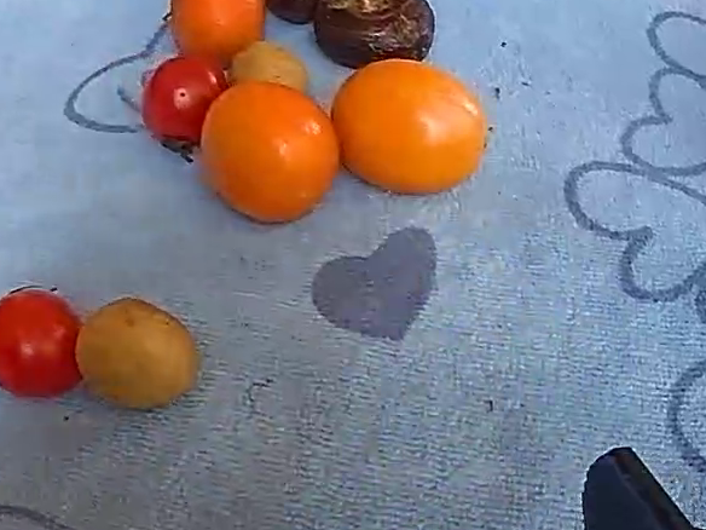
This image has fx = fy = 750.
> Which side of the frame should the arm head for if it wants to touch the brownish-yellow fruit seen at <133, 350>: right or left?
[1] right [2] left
2
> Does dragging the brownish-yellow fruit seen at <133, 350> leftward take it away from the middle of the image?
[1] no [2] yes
2
